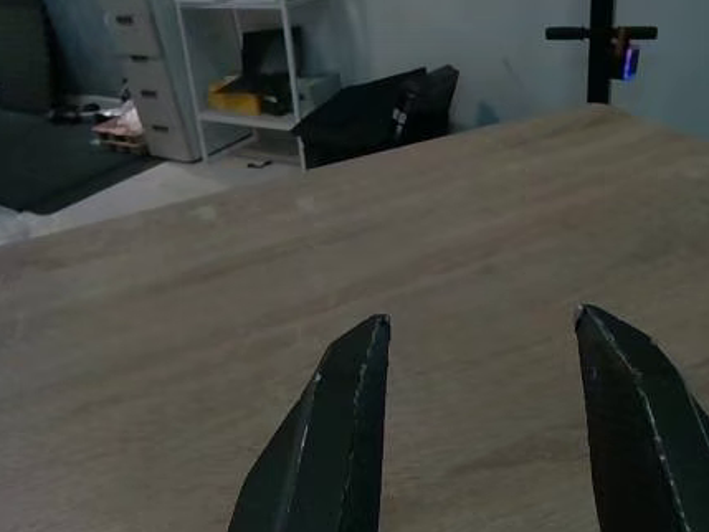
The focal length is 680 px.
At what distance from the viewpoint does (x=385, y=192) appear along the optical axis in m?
0.559

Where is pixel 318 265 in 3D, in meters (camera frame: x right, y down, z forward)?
(-0.023, -0.001, 0.472)

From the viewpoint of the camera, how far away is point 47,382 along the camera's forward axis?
15.66 inches

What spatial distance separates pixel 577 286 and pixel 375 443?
1.158ft

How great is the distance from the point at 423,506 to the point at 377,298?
16.3 centimetres

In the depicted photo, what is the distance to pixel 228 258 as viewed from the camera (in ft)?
1.619

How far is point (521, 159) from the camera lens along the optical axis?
592mm

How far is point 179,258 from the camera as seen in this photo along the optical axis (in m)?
0.502

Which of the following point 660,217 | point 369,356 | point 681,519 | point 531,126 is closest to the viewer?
point 681,519

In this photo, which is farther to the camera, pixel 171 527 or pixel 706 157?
pixel 706 157

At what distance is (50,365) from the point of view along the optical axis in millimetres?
410

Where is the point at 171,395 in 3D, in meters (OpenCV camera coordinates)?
(-0.095, 0.069, 0.373)

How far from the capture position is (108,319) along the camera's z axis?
44.4cm

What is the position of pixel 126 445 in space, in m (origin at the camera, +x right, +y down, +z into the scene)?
(-0.109, 0.087, 0.345)

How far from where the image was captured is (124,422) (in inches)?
14.16

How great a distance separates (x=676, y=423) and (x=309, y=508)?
0.042 m

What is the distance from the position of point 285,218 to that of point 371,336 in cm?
44.6

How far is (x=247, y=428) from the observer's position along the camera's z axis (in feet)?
1.128

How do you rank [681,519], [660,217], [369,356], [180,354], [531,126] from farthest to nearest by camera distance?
[531,126], [660,217], [180,354], [369,356], [681,519]

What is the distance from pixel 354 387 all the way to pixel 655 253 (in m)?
0.404

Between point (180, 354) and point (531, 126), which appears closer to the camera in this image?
point (180, 354)

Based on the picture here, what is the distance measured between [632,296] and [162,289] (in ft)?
0.995

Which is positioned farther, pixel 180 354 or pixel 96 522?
pixel 180 354
